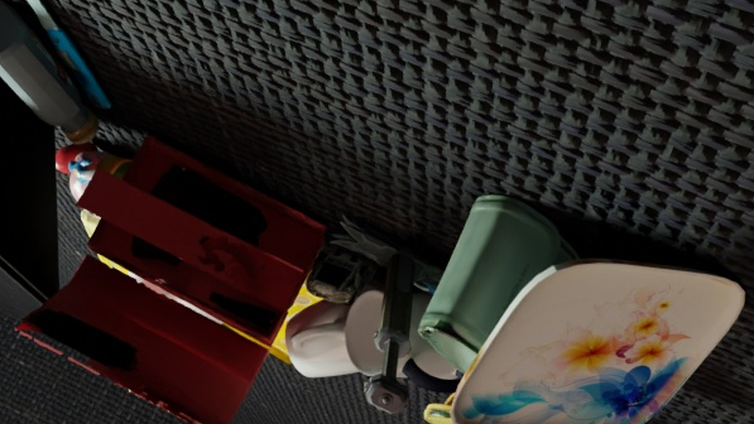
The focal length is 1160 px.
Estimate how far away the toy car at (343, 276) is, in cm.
110.8
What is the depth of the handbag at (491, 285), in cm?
89.2
